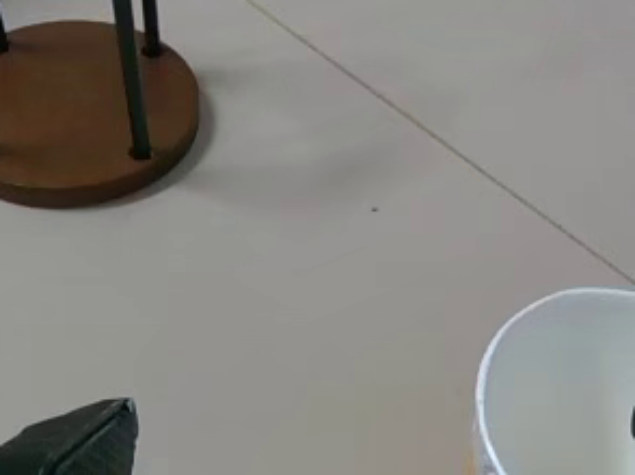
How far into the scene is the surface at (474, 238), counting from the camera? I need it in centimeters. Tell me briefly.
Looks like 32.8 cm.
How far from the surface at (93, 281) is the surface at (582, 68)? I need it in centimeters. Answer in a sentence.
That's roughly 25.0 cm.
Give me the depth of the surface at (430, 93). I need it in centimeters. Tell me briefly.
Looks like 38.5 cm.
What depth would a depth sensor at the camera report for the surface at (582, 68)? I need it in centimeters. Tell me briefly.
Somewhere near 40.9 cm.
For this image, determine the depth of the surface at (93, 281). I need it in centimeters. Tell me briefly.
Around 29.4 cm.
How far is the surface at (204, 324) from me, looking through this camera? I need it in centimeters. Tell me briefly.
Estimated at 28.6 cm.
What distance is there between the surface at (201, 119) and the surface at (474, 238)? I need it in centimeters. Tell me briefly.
Best guess: 12.2 cm.
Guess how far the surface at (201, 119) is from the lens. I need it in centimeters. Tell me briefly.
35.8 cm from the camera.
